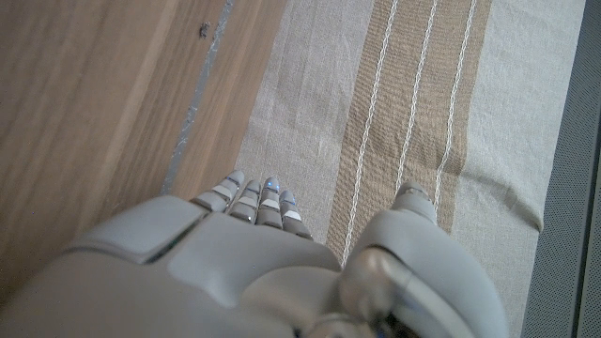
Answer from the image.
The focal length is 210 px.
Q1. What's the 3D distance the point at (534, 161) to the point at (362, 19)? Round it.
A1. 59 centimeters.

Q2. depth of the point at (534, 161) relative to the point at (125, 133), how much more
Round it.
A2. 43 centimeters.

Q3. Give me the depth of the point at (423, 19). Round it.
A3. 56 centimeters.

